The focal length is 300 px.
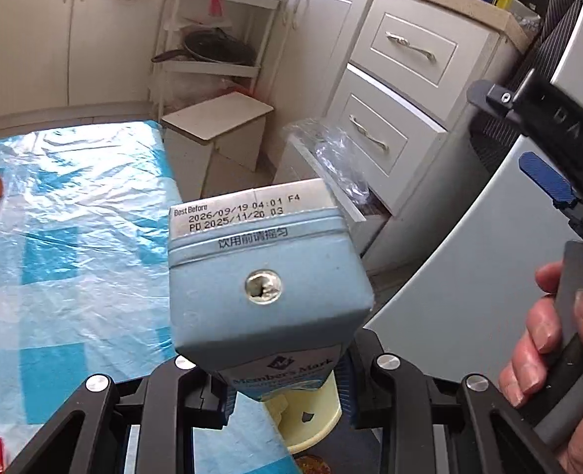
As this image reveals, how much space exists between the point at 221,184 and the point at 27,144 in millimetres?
746

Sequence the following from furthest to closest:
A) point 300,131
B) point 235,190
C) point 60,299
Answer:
point 235,190, point 300,131, point 60,299

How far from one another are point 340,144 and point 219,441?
64.4 cm

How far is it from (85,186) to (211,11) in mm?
780

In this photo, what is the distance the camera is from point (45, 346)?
149mm

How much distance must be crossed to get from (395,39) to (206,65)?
65.5 centimetres

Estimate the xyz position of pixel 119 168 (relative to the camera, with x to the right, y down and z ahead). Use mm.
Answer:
(-188, -74, 289)

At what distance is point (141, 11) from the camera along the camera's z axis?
79.0cm

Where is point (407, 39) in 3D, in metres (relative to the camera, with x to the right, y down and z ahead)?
(0.242, -0.402, 0.497)

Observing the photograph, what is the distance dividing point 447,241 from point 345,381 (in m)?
0.35

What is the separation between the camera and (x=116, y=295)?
198 mm

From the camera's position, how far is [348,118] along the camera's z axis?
69.3cm

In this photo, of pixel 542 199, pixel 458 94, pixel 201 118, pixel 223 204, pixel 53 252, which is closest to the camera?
pixel 223 204

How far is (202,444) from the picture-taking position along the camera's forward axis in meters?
0.15

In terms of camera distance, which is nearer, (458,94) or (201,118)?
(458,94)

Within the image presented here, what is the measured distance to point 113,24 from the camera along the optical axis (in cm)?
77.3

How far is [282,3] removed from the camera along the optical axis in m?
0.82

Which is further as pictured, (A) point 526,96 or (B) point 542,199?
(B) point 542,199

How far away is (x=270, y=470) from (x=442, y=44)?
647 mm

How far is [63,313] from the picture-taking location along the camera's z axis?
171 mm

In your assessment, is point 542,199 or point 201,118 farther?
point 201,118

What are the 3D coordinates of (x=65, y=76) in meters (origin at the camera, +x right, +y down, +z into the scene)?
(-0.882, -0.619, 0.821)

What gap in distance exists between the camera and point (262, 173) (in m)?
1.10
